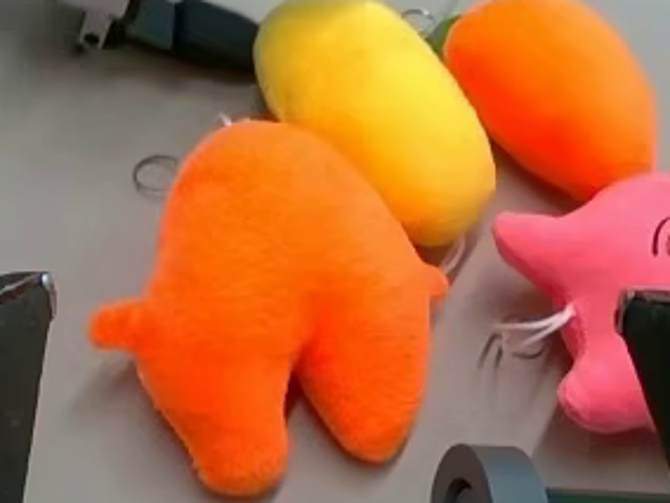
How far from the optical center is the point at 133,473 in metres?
0.25

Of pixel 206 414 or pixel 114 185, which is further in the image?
pixel 114 185

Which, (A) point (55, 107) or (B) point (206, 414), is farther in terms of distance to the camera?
(A) point (55, 107)

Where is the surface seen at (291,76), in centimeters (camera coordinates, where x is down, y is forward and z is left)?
(-6.0, 32.3, 1.5)

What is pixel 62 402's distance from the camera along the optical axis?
0.26 meters

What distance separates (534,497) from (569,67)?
18.9cm

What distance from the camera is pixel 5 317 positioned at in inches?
3.32

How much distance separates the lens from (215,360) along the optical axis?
0.25 meters

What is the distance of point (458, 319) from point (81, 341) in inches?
4.89

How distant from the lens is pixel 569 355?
1.046ft

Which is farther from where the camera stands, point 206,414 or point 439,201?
point 439,201

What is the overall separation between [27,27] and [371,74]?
0.14 meters

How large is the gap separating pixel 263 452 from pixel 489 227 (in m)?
0.14

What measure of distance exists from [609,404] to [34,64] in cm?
23.2

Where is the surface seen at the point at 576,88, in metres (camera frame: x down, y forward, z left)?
(-0.059, 0.344, -0.087)

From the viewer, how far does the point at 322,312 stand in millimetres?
267

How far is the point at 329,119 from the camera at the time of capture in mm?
312

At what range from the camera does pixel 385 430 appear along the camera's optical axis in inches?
10.66

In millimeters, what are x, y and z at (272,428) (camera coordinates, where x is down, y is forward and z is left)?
(48, 254, 17)

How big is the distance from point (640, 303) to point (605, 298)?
0.650ft

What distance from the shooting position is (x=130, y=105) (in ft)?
1.12
